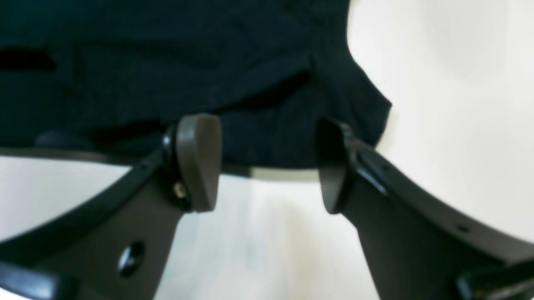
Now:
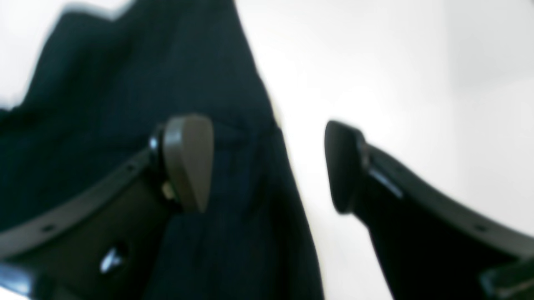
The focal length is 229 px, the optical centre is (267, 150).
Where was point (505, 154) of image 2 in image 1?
out of view
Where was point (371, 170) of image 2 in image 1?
on the gripper
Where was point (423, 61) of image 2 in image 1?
out of view
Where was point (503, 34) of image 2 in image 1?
out of view
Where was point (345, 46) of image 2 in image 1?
out of view
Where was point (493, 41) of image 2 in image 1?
out of view
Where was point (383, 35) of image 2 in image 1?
out of view
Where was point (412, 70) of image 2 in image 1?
out of view
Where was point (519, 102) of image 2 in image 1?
out of view
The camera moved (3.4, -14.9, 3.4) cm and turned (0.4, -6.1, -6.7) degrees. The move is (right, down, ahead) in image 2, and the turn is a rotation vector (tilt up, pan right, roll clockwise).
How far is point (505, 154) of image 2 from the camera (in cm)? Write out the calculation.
Same point in image 1: out of view, so can't triangulate
Depth ≈ 15.8 cm
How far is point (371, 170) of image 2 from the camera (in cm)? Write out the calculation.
Same point in image 1: it moves with the camera, so can't triangulate
Depth ≈ 7.7 cm
